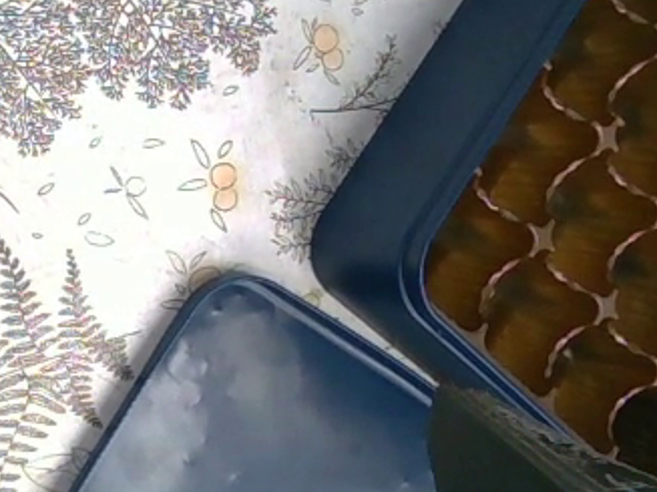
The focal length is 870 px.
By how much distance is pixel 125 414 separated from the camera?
0.280 m

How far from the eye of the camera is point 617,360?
1.191 feet

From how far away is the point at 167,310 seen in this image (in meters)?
0.288

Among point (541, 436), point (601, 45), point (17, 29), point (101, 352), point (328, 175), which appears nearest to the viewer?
point (541, 436)

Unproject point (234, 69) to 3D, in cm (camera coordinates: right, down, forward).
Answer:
(-3.3, -5.9, 29.2)

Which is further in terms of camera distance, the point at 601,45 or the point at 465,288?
the point at 601,45

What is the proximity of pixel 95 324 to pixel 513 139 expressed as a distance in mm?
165

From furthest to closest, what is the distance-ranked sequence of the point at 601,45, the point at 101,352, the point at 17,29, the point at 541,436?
the point at 601,45 > the point at 101,352 > the point at 17,29 > the point at 541,436

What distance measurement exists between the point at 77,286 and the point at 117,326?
0.020 meters

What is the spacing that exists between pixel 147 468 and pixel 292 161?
11.9 centimetres

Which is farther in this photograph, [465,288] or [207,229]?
[465,288]

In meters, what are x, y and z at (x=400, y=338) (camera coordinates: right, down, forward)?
(0.025, 0.034, 0.317)

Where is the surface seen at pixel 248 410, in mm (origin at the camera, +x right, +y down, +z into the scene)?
(-30, 60, 308)

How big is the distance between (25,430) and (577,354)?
0.220 m

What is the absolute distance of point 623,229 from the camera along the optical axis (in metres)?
0.354

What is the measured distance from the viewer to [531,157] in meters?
0.330

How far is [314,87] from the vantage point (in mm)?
309

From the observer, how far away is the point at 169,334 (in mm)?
287

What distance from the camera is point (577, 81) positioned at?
0.339 m

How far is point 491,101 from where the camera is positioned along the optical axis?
0.936 feet

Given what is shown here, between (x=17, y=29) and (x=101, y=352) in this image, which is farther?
(x=101, y=352)

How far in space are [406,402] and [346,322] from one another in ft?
0.149

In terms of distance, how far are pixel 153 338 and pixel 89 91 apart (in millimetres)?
84
